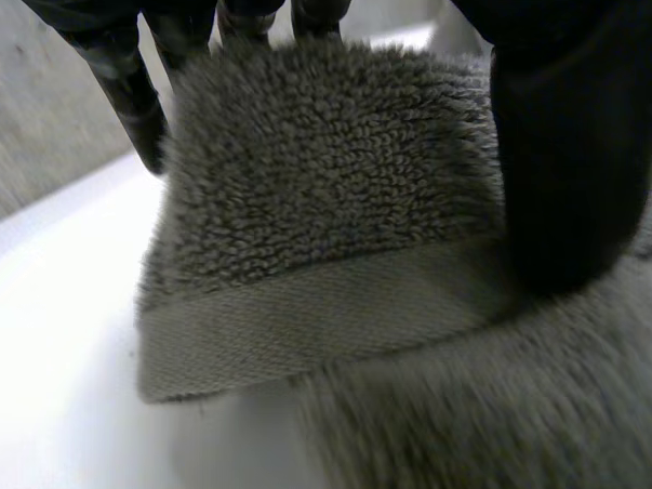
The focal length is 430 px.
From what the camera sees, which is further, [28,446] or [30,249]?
[30,249]

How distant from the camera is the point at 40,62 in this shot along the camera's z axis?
0.49 meters

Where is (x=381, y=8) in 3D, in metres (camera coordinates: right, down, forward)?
(0.121, -0.520, 0.929)

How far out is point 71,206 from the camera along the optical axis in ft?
1.50

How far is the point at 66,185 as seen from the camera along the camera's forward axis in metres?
0.52

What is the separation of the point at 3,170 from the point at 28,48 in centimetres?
14.2

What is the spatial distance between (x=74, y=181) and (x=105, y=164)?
45mm

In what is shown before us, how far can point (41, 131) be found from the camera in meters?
0.49

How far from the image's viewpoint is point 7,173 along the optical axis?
473 millimetres

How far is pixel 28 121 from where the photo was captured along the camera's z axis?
1.587 feet

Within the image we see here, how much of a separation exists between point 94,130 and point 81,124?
0.02 meters

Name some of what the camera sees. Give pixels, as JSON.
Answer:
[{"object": "hemmed band", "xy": [302, 328]}]

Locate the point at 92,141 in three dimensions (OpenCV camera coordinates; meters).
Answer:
(-0.299, -0.132, 0.539)

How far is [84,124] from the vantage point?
52.9 cm

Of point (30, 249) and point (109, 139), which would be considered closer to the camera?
point (30, 249)

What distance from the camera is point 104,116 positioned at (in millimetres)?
545

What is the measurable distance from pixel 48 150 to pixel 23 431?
36.9cm
